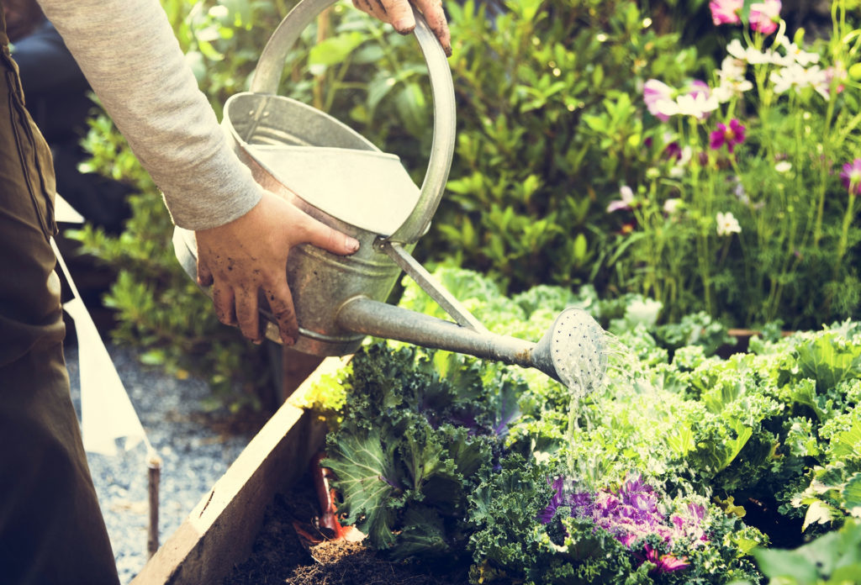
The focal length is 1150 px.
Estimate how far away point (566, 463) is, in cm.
131.9
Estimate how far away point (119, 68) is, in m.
1.067
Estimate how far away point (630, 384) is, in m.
1.452
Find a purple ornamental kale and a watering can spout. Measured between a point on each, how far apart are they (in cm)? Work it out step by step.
Purple ornamental kale: at (633, 518), depth ~ 126.2 cm
Watering can spout: at (545, 355), depth ~ 116.4 cm
Gap in the image plane ~ 21.3 cm
Depth gap = 126.2 - 116.4 = 9.8 cm
Total distance = sqrt(gap in the image plane**2 + depth gap**2) = sqrt(21.3**2 + 9.8**2) = 23.4 cm
